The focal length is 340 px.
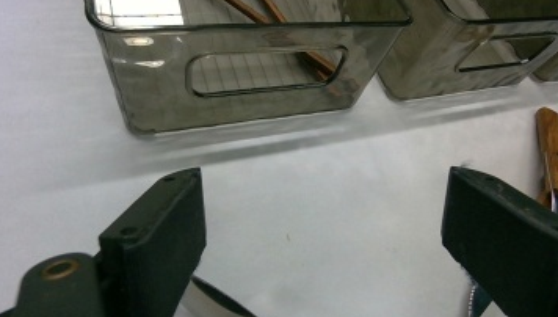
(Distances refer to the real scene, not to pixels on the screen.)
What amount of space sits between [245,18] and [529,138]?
24.9 cm

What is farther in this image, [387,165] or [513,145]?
[513,145]

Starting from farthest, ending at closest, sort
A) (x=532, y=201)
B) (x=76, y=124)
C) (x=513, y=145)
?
(x=513, y=145)
(x=76, y=124)
(x=532, y=201)

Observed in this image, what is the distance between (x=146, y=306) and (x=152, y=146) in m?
0.140

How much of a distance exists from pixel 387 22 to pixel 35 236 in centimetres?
19.9

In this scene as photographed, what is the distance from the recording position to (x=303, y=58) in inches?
9.88

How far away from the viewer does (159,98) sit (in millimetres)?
172

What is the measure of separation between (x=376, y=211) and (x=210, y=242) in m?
0.100

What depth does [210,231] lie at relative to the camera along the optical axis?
0.177 meters

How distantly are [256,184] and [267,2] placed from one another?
15.2 centimetres

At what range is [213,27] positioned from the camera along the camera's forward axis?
14.5 centimetres

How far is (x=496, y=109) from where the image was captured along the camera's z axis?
278 mm

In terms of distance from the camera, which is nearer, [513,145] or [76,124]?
[76,124]

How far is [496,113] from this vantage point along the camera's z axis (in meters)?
0.275

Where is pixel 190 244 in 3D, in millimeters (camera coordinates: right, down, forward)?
(-23, 22, 90)

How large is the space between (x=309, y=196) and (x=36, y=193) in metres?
0.138

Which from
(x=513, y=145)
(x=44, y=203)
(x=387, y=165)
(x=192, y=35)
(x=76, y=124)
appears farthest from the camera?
(x=513, y=145)

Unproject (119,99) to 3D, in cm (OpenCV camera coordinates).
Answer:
(-7.7, -2.9, 17.0)

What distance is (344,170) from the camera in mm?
214

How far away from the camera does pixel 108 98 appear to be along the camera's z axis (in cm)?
20.5

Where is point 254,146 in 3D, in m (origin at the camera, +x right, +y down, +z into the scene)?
(-0.014, -0.007, 0.210)

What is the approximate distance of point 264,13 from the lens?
0.269 meters

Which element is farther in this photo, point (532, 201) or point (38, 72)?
point (38, 72)
